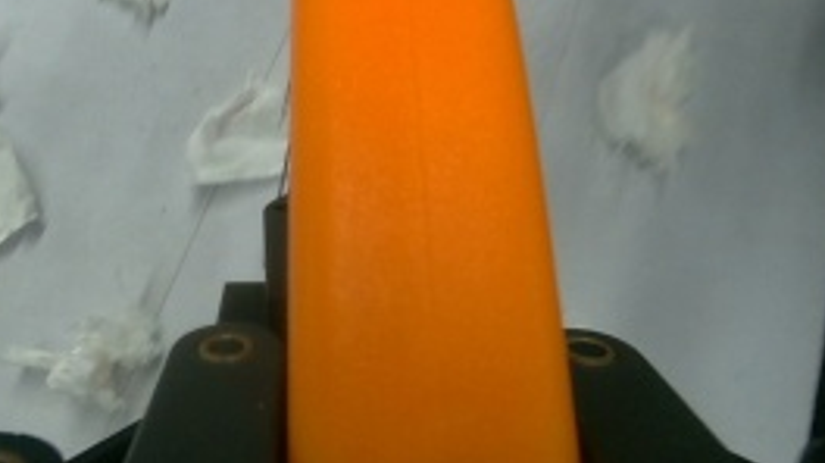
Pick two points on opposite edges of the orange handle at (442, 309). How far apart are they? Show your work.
True size ≈ 2.9 cm
Endpoints: (289, 309), (557, 309)
Size in the image = 557 − 289 = 268 px
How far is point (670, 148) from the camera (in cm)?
22.8
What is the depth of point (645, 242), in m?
0.219
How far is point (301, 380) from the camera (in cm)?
7.2
